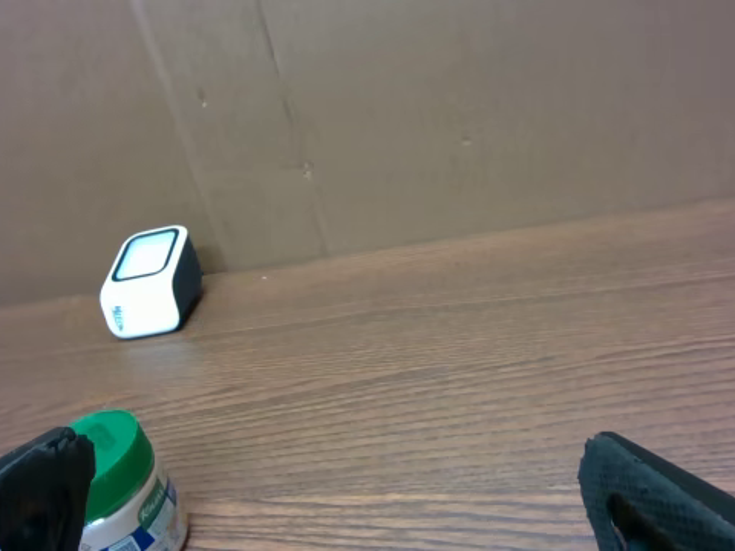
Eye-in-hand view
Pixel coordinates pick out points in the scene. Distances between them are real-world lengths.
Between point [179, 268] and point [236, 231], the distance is 4.5 inches.
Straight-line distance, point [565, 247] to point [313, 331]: 11.2 inches.
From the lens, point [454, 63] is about 21.0 inches away.
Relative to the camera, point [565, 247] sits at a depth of 21.4 inches.
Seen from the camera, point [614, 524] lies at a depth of 3.4 inches.
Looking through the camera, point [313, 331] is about 19.6 inches away.
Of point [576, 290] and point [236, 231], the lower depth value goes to point [576, 290].
